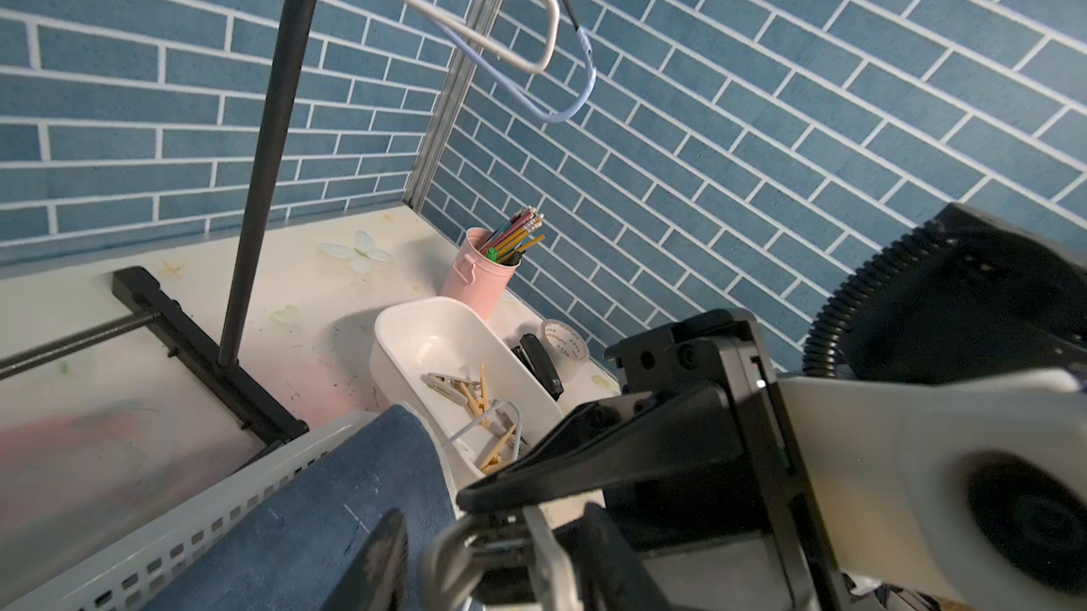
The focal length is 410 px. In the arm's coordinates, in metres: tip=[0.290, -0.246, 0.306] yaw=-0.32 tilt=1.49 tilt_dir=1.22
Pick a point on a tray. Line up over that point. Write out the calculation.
Tray: at (402, 330)
Spot straight below the gripper: (433, 587)
Gap right in the image ≈ -0.005 m
Gap up in the image ≈ 0.355 m
Image right, in the arm's axes = (cos(yaw), sin(yaw)) = (cos(-0.32), sin(-0.32)) = (0.949, -0.315)
Image up, in the arm's axes = (-sin(yaw), cos(yaw)) = (0.315, 0.949)
Move = gap right * image right + gap up * image up = -0.005 * (0.949, -0.315) + 0.355 * (0.315, 0.949) = (0.107, 0.338) m
Goal = tip + move = (0.290, -0.246) + (0.107, 0.338) = (0.397, 0.092) m
Distance to move = sqrt(0.107^2 + 0.338^2) = 0.355 m
Lined up already (within 0.02 m)? 0.355 >= 0.02, so no
